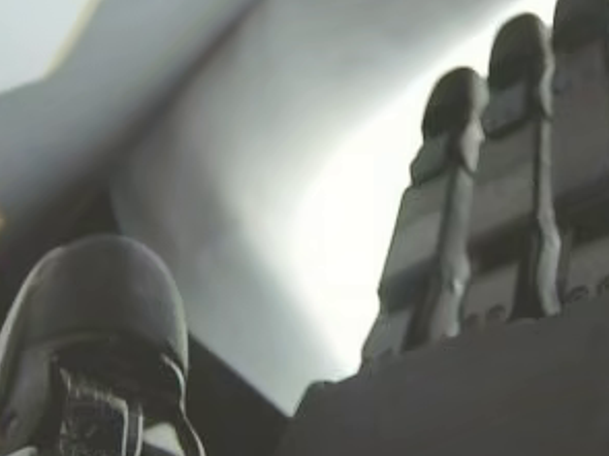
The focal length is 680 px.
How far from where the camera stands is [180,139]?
52.7cm

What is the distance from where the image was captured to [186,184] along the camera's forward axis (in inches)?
21.52

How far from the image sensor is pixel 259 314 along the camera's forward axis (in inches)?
22.24

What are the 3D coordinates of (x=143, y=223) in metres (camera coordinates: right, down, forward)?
(-0.131, -0.004, 0.612)

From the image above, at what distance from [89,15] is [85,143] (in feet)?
0.61

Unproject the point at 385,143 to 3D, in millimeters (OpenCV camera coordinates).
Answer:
(51, -54, 432)

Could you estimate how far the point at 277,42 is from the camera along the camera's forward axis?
43.9 cm

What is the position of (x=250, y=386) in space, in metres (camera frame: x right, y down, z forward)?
(-0.044, 0.136, 0.607)

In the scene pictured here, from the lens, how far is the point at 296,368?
57.3 cm

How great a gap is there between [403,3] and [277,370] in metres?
0.33

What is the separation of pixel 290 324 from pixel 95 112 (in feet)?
0.71

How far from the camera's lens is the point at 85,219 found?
676 mm

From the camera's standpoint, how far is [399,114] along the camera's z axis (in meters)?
0.42

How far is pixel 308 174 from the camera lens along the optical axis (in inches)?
18.59

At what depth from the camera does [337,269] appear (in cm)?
50.3
